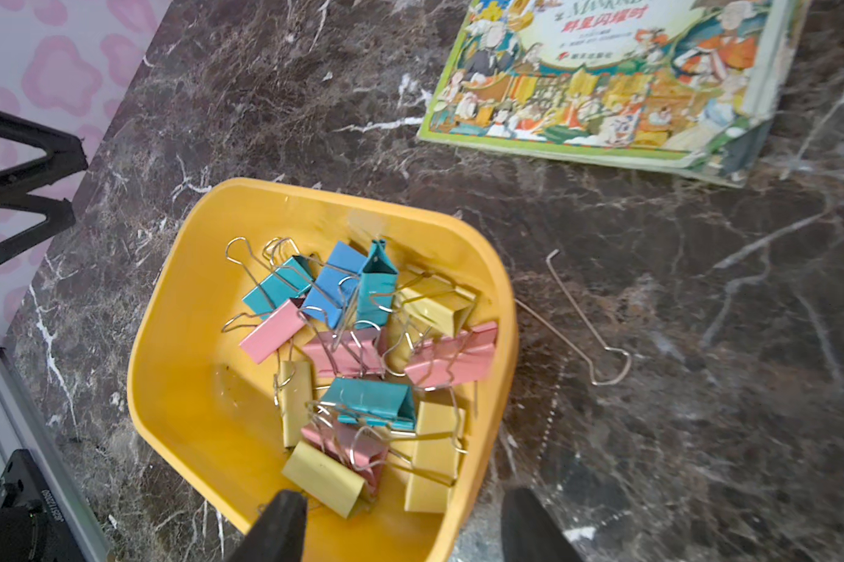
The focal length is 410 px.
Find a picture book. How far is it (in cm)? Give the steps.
Position in the image: (622, 58)
Endpoints: (471, 4), (793, 51)
Apparent size = √((793 - 471)² + (51 - 4)²) = 325 px
True size ≈ 19.0 cm
Depth = focal length × true size / apparent size = 410 × 19.0 / 325 = 24.0 cm
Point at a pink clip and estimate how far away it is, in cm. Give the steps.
Position in the image: (285, 321)
Endpoints: (248, 355), (299, 309)
Apparent size = √((299 - 248)² + (355 - 309)²) = 69 px
True size ≈ 4.9 cm
Depth = focal length × true size / apparent size = 410 × 4.9 / 69 = 29.1 cm
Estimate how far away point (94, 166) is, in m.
0.55
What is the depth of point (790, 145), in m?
0.19
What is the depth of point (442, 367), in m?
0.22
